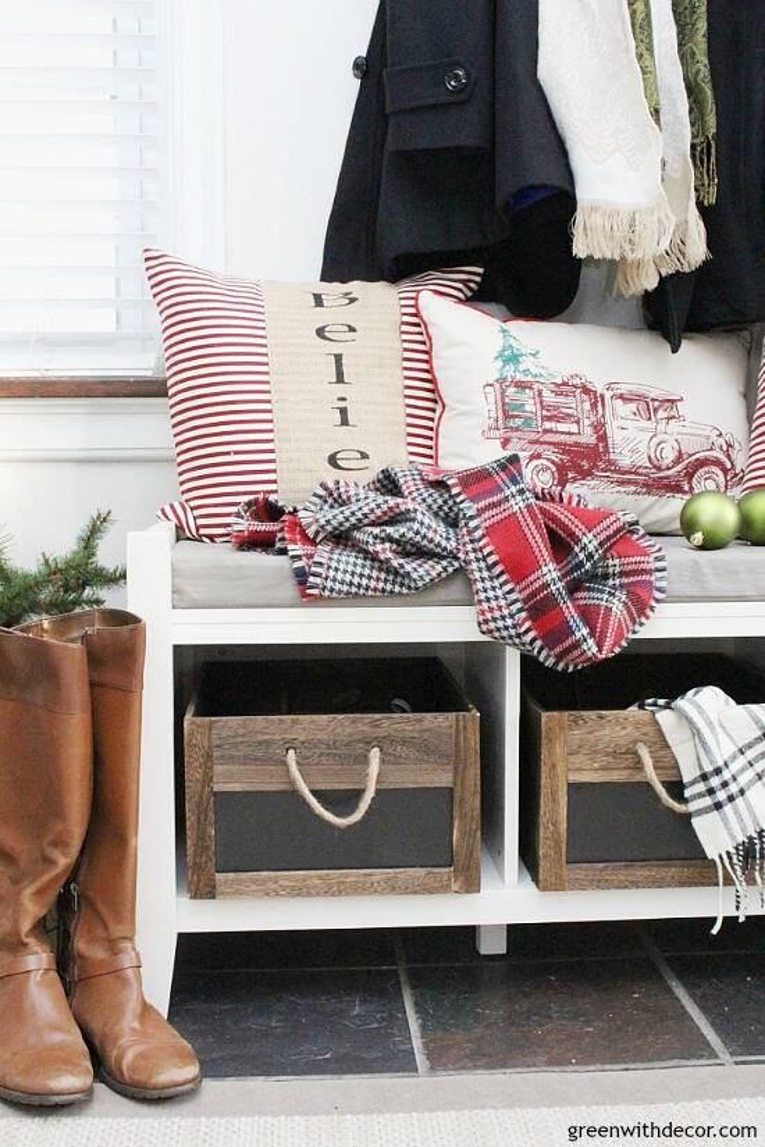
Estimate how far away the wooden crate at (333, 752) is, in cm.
123.6
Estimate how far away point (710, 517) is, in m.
1.337
